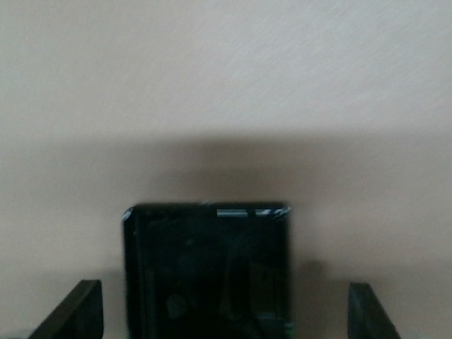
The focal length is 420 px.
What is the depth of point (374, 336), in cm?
11.5
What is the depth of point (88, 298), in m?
0.138
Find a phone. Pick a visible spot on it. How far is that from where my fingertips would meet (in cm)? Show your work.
Where the fingertips would meet: pixel (226, 291), depth ≈ 16.4 cm
Phone: pixel (209, 314), depth ≈ 17.2 cm
Forward = object depth − fingertip depth = 17.2 − 16.4 = 0.8 cm
Right of the fingertips ≈ -0.7 cm
Down from the fingertips ≈ 1.3 cm
Total distance = √(forward² + right² + down²) = √(0.8² + (-0.7)² + 1.3²) = 1.7 cm
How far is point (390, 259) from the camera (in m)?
0.176
